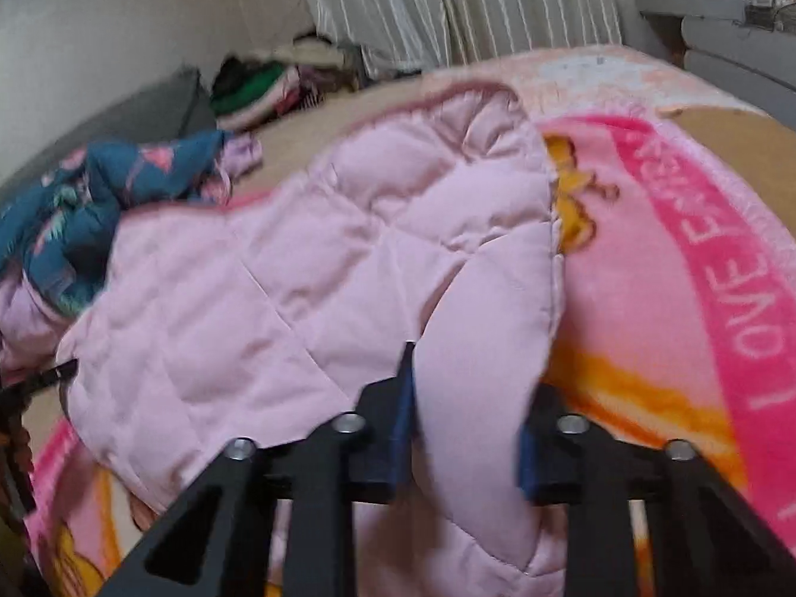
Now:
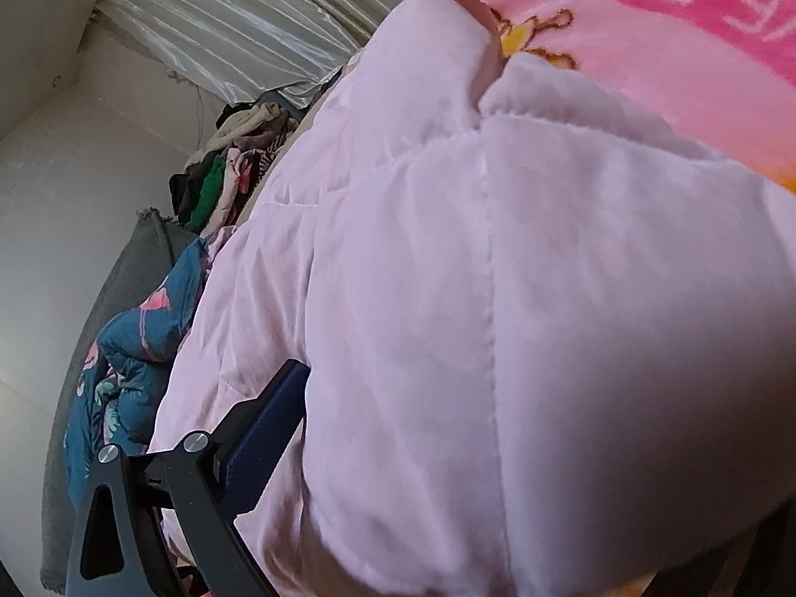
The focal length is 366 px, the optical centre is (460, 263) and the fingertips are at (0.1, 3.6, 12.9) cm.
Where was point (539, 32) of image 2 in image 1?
[590, 189]
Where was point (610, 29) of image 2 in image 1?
[633, 225]
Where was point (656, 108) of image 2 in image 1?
[616, 295]
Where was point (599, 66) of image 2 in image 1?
[607, 246]
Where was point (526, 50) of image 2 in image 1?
[571, 198]
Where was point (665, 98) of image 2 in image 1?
[628, 292]
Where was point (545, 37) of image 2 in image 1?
[590, 197]
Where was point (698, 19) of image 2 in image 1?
[690, 258]
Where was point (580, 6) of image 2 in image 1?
[628, 192]
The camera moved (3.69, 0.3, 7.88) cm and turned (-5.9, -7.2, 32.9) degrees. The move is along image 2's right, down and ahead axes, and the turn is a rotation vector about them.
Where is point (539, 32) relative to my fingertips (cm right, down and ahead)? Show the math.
In image 1: (590, 189)
Lens distortion: too large to triangulate
Estimated depth ≈ 24.4 cm
Right of the camera ≈ 6.3 cm
Down from the camera ≈ -18.4 cm
Offset = (right, down, depth) − fingertips = (6.3, -18.4, 24.4) − (0.1, 3.6, 12.9) = (6.2, -22.0, 11.5) cm
If I closed now, would that point be between the fingertips? no
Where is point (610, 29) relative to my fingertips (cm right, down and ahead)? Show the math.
In image 1: (633, 225)
Lens distortion: too large to triangulate
Estimated depth ≈ 18.5 cm
Right of the camera ≈ 9.7 cm
Down from the camera ≈ -15.0 cm
Offset = (right, down, depth) − fingertips = (9.7, -15.0, 18.5) − (0.1, 3.6, 12.9) = (9.6, -18.6, 5.6) cm
If I closed now, would that point be between the fingertips? no
